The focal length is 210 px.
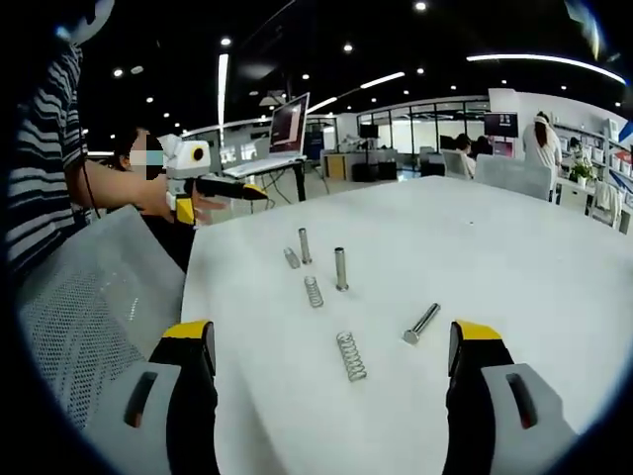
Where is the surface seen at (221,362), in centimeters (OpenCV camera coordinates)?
(-10.4, 12.7, 16.2)

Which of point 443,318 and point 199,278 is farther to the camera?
point 199,278

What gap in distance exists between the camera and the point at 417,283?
255 mm

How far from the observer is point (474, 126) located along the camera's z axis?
3.54 m

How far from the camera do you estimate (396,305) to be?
22.4 centimetres

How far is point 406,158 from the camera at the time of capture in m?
5.04

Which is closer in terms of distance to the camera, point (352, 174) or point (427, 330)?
point (427, 330)

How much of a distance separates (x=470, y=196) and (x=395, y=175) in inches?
182.41

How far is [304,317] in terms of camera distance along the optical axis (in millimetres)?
225

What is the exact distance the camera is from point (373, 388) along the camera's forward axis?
0.436 ft

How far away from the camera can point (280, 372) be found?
156 millimetres

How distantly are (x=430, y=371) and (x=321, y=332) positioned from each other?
0.12 metres

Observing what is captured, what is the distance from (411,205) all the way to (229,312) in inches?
21.60

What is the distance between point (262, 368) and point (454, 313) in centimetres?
20.9

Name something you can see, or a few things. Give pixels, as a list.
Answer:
- mesh chair (89, 296)

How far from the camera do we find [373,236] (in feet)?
1.34

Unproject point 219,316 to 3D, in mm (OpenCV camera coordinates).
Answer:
(-135, 103, 229)

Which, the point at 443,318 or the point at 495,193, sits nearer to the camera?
the point at 443,318
